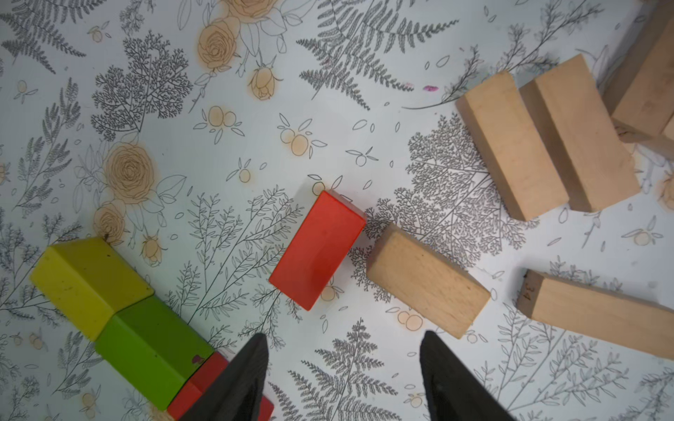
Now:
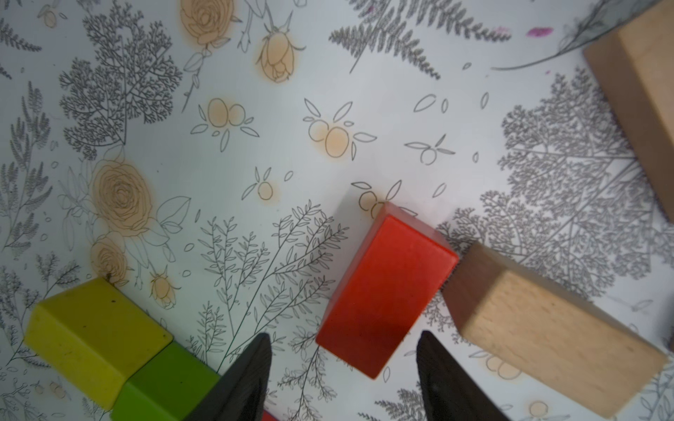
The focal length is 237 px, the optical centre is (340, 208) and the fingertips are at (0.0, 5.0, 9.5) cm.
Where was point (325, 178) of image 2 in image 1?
[289, 170]
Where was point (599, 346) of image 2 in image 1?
[450, 285]
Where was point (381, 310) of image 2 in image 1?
[314, 258]
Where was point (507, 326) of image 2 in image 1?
[394, 269]
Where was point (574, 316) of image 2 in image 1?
[435, 264]
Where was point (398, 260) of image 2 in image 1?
[327, 222]
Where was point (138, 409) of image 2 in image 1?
[121, 339]
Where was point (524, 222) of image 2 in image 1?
[422, 211]
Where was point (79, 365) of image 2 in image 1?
[76, 299]
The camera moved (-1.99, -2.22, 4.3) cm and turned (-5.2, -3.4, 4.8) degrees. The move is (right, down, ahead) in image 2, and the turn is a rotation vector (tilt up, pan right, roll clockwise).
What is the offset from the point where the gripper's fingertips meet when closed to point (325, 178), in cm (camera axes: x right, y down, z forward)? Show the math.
Same point in image 1: (289, 170)
Lens distortion: small
With the camera's turn undone = (289, 170) rotated by (5.2, 3.4, -4.8) degrees = (299, 152)
Shift in x = 299 - 325 = -26 px
Pixels from centre = 299 - 340 = -41 px
Depth = (focal length * move right - pixels from centre * move ahead) / shift = (237 * (-1.99) - (-41) * 4.3) / (-26) = (-471.63 - (-176.3)) / (-26) = -295.33 / (-26) = 11.4 cm
Right of the camera = (x - centre x) * depth / focal length = (325 - 340) * 11.4 / 237 = -0.7 cm
Down from the camera = (y - centre y) * depth / focal length = (178 - 208) * 11.4 / 237 = -1.4 cm
From the fingertips = (right, down, depth) - fingertips = (-0.7, -1.4, 11.4) - (0.0, 5.0, 9.5) = (-0.7, -6.4, 1.9) cm
Is that point where the fingertips would close? no
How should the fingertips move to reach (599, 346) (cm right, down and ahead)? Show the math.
Same point in image 1: (450, 285)
Lens distortion: small
With the camera's turn undone = (450, 285) rotated by (5.2, 3.4, -4.8) degrees = (470, 254)
Shift in x = 470 - 599 = -129 px
Pixels from centre = 470 - 340 = 130 px
Depth = (focal length * move right - pixels from centre * move ahead) / shift = (237 * (-1.99) - 130 * 4.3) / (-129) = (-471.63 - 559) / (-129) = -1030.63 / (-129) = 8.0 cm
Right of the camera ≈ 8.8 cm
Down from the camera ≈ 4.4 cm
From the fingertips = (right, down, depth) - fingertips = (8.8, 4.4, 8.0) - (0.0, 5.0, 9.5) = (8.8, -0.6, -1.5) cm
Is that point where the fingertips would close? no
